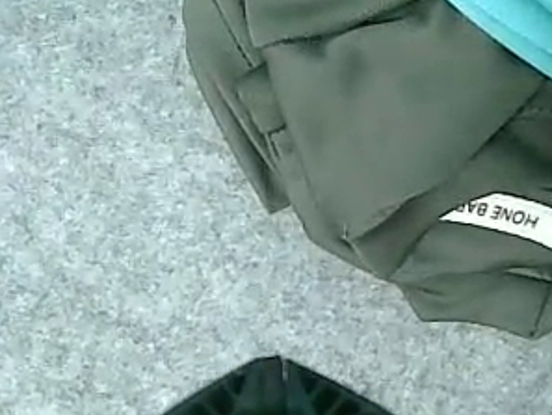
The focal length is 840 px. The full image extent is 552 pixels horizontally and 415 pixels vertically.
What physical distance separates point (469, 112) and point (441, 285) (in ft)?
0.19

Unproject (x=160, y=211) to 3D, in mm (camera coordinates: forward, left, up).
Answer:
(254, 34, -1)

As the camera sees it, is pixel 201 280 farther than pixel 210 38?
Yes

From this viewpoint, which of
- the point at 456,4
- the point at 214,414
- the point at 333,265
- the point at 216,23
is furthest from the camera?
the point at 333,265

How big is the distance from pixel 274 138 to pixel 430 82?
44 millimetres

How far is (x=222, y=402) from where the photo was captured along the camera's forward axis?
12.0 cm

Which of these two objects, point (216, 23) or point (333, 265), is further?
point (333, 265)

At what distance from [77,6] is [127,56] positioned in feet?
0.07

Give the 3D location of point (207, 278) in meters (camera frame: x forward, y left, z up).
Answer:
(0.254, 0.021, -0.021)

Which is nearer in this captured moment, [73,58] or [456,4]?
[456,4]

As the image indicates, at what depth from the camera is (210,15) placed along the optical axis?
0.731ft

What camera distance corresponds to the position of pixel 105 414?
0.873 ft

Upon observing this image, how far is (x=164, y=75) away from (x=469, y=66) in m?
0.09

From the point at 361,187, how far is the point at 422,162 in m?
0.02

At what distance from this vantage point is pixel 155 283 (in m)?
0.26

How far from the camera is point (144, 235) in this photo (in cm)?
25.6

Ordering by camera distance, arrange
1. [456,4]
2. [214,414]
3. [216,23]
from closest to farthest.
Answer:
[214,414] → [456,4] → [216,23]

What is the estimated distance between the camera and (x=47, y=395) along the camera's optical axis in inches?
10.56

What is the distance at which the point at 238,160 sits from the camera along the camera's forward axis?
234 mm

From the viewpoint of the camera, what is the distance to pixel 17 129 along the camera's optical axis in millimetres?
258

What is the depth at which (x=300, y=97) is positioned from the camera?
0.659 ft

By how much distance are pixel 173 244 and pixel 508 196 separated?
10.0 cm

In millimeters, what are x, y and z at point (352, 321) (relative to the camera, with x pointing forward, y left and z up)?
(248, -23, -34)
